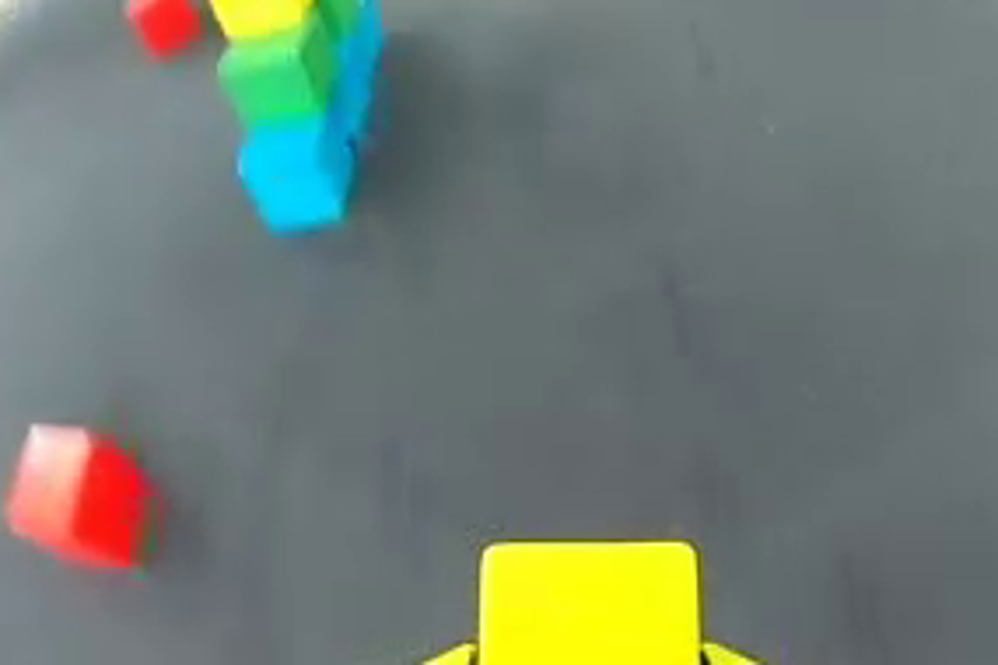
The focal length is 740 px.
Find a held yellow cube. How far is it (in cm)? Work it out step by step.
Pixel: (590, 628)
Opposite edges: (477, 651), (698, 651)
Apparent span = 698 - 477 = 221 px
Real span ≈ 3.2 cm
Distance = focal length * real span / apparent span = 740 * 3.2 / 221 = 10.7 cm
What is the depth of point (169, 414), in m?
0.209
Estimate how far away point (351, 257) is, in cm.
23.5
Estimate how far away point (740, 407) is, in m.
0.204
